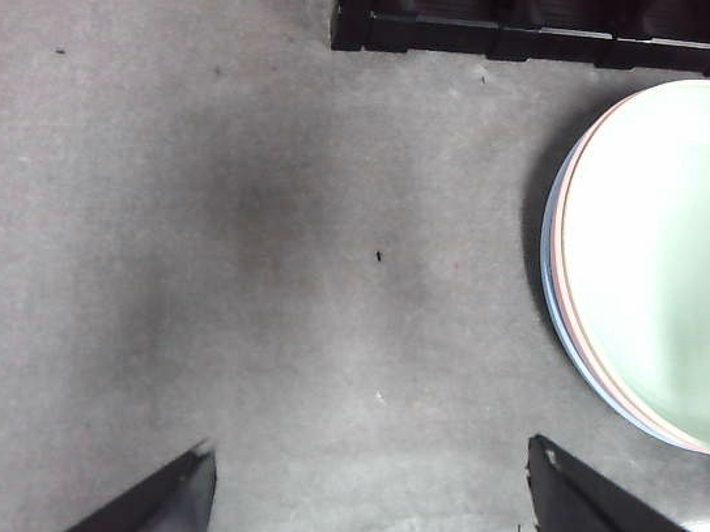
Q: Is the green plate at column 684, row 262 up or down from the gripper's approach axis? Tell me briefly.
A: Shift down.
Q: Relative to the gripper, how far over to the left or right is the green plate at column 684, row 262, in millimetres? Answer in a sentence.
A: The sideways correction needed to align the end effector with the green plate at column 684, row 262 is 177 mm right.
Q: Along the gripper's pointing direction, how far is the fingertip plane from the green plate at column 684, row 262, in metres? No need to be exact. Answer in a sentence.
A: Measured along the approach axis, the fingertips are short of the green plate at column 684, row 262 by 0.23 m.
